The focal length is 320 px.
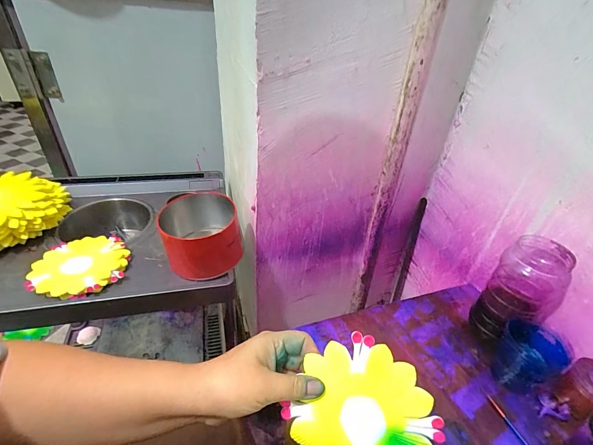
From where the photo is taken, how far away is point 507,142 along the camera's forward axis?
0.499m

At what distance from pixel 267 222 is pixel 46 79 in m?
0.651

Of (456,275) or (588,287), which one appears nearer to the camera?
(588,287)

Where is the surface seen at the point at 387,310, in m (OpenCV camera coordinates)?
(0.152, 0.147, 0.533)

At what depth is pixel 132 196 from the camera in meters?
0.734

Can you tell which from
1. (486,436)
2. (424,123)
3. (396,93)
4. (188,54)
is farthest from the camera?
(188,54)

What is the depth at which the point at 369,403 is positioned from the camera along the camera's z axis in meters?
0.280

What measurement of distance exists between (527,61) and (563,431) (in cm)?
48.5

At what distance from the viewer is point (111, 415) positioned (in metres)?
0.262

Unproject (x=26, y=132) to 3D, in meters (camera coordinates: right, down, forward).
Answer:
(-1.786, -0.594, 2.105)

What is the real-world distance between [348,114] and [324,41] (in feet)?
0.375

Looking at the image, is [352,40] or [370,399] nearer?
[370,399]

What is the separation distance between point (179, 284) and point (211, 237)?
9.4cm

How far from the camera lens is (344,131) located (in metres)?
0.512

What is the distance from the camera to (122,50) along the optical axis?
32.56 inches

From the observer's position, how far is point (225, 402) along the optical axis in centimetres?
26.4

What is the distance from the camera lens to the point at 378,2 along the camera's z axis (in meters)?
0.411

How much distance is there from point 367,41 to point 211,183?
1.589 ft

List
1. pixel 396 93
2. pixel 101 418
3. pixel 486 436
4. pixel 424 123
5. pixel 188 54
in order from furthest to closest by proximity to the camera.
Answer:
pixel 188 54
pixel 424 123
pixel 396 93
pixel 486 436
pixel 101 418

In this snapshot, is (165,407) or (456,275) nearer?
(165,407)

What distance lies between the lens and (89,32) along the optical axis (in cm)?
81.1

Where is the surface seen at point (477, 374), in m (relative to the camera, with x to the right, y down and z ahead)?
(0.258, 0.217, 0.454)

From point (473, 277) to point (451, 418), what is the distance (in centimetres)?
28.1
